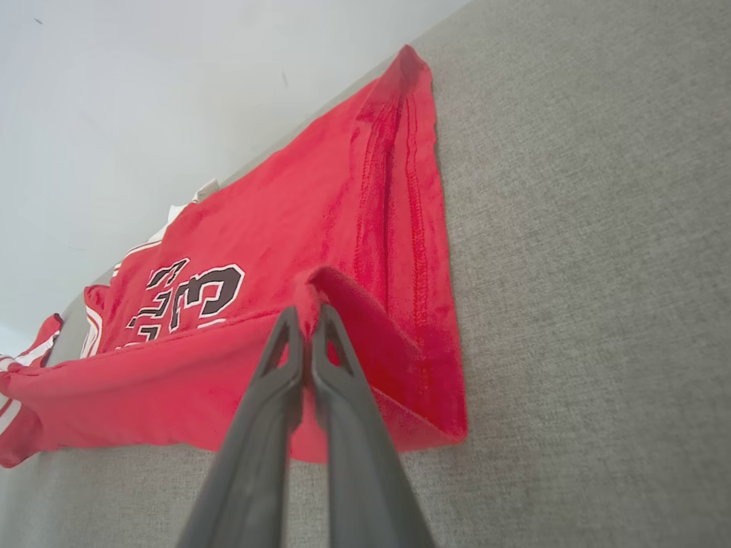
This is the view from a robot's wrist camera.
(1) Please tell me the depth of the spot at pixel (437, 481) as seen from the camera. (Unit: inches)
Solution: 5.3 inches or so.
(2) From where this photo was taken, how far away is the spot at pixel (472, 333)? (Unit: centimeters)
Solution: I'd say 15.4 centimeters.
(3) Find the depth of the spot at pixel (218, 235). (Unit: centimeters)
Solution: 31.7 centimeters from the camera.
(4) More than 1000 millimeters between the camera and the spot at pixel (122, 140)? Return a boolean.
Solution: False
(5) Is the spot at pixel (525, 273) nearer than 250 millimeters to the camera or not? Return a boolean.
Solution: True
